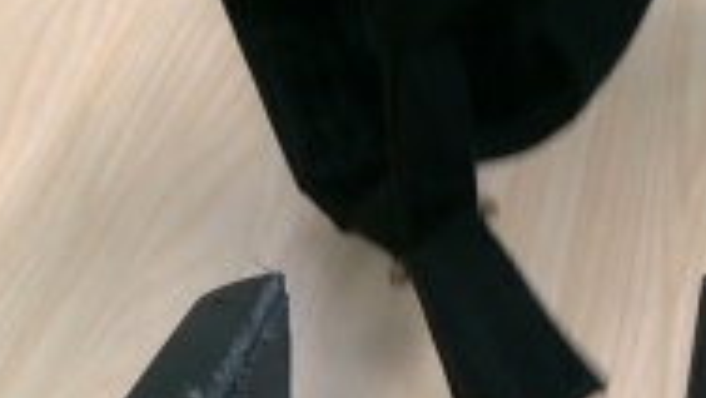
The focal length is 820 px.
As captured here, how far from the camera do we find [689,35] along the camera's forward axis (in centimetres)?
36.5

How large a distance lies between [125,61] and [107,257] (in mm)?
113

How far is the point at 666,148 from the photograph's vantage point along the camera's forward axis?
324mm

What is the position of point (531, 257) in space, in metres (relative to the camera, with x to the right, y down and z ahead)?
(0.066, 0.022, 0.296)

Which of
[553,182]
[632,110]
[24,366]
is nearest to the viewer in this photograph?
[24,366]

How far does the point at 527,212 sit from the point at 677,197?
59mm

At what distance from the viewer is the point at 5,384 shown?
0.935 feet

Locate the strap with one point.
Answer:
[490, 343]

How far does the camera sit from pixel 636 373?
0.853 ft

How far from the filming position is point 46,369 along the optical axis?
0.941 ft

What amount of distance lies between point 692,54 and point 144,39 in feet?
0.824

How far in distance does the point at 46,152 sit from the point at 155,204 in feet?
0.201

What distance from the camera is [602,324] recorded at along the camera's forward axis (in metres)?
0.274

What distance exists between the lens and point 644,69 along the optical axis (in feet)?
1.161

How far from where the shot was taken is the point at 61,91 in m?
0.383

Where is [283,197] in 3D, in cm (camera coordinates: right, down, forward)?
(-2.7, 0.0, 32.8)

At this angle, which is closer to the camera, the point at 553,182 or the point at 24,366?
the point at 24,366

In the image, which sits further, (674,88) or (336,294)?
(674,88)
